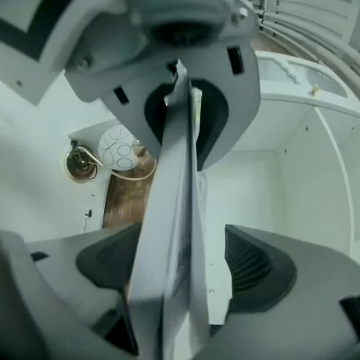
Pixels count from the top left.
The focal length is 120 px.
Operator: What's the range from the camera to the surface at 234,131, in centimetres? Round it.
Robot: About 9 cm
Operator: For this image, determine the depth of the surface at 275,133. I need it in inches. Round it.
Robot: About 11 in
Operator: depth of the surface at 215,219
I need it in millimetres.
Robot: About 383 mm
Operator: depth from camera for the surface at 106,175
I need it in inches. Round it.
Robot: About 20 in
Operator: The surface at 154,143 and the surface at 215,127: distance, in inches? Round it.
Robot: About 2 in
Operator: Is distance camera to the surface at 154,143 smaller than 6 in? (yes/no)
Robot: Yes
